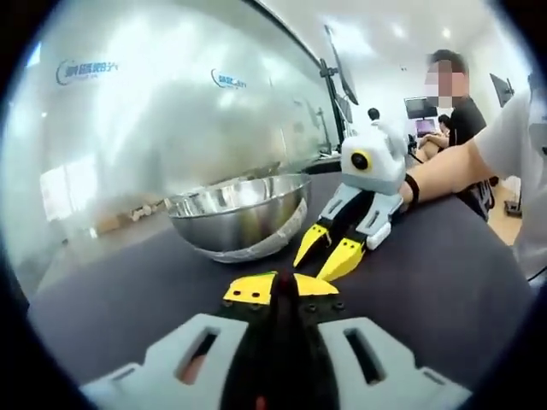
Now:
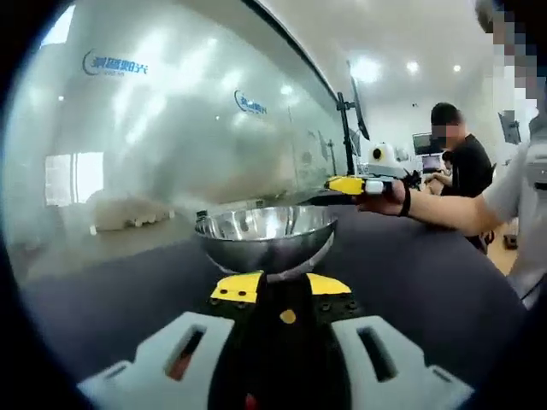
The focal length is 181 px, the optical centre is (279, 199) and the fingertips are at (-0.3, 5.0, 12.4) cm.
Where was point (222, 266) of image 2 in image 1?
[194, 244]
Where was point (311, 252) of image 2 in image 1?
[282, 222]
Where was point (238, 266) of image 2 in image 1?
[211, 243]
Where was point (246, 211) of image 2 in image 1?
[223, 187]
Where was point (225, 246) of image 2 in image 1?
[195, 223]
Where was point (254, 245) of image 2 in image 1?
[224, 218]
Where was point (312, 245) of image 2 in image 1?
[283, 213]
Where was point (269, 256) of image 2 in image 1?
[241, 229]
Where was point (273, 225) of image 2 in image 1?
[251, 198]
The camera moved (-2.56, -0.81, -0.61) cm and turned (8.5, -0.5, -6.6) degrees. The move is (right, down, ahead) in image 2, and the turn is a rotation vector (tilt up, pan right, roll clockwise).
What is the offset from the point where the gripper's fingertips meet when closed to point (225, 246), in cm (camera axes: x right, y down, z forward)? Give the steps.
Match in image 1: (195, 223)
Lens distortion: too large to triangulate
Depth ≈ 17.3 cm
Right of the camera ≈ -5.4 cm
Down from the camera ≈ 4.8 cm
Offset = (right, down, depth) - fingertips = (-5.4, 4.8, 17.3) - (-0.3, 5.0, 12.4) = (-5.1, -0.2, 4.9) cm
Between the fingers? no
